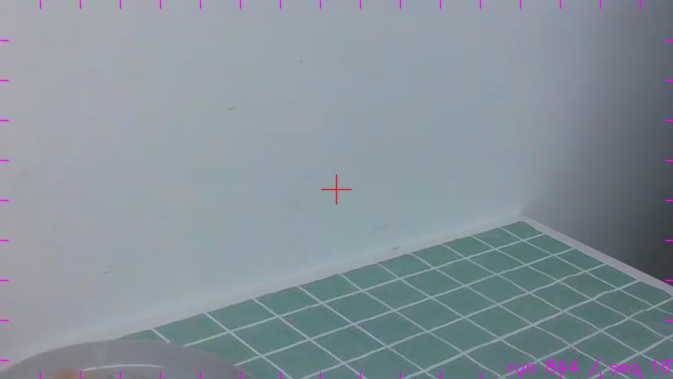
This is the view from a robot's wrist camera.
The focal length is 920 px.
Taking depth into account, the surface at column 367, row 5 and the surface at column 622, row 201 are 22 in apart.
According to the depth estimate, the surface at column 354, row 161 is 31 in from the camera.
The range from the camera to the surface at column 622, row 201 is 45 in.
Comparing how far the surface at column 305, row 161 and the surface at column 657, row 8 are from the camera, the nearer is the surface at column 305, row 161.
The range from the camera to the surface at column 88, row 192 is 24 in.
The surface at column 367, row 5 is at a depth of 28 in.
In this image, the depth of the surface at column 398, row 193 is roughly 33 in.
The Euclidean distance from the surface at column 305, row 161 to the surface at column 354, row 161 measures 2 in.
